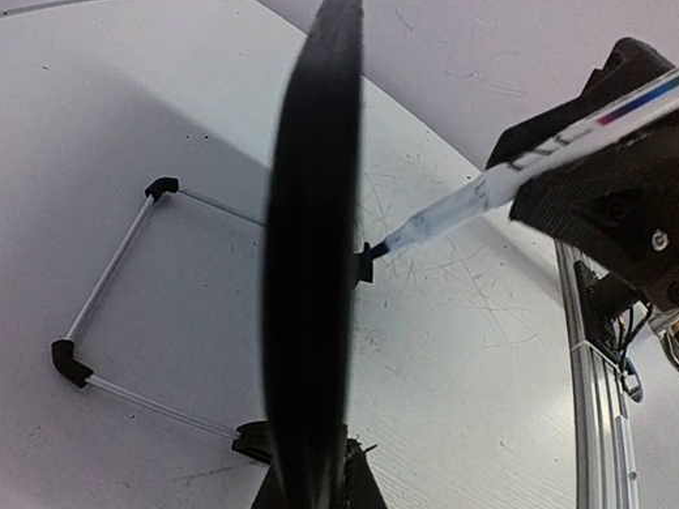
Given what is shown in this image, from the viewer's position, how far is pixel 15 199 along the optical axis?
220 mm

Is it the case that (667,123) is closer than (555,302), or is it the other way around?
(667,123)

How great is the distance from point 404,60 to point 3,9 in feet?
1.94

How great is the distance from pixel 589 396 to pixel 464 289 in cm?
20.2

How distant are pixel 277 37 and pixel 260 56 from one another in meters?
0.10

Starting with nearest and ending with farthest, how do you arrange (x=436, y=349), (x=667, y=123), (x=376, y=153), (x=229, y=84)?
(x=667, y=123) < (x=436, y=349) < (x=229, y=84) < (x=376, y=153)

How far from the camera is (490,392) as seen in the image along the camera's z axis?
0.36 metres

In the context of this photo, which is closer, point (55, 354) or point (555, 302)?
point (55, 354)

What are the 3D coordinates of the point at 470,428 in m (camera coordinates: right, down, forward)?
(0.101, 0.134, 0.316)

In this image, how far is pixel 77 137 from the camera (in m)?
0.28

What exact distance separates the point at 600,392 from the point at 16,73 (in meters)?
0.67

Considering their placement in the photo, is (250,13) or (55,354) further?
(250,13)

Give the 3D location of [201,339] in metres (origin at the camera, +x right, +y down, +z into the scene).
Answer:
(-0.078, 0.050, 0.244)

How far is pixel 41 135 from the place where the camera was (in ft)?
0.85

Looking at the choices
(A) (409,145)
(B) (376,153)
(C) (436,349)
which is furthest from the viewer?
(A) (409,145)

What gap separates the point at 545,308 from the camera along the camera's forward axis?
0.52 meters

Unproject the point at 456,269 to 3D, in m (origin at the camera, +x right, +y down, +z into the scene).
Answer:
(0.121, 0.016, 0.452)

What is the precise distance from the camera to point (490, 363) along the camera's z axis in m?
0.38

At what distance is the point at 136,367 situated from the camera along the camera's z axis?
0.21 m

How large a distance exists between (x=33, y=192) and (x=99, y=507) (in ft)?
0.62

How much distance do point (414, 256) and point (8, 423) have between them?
35.6 cm

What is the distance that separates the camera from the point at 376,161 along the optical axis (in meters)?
0.51

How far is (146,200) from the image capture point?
0.930 ft
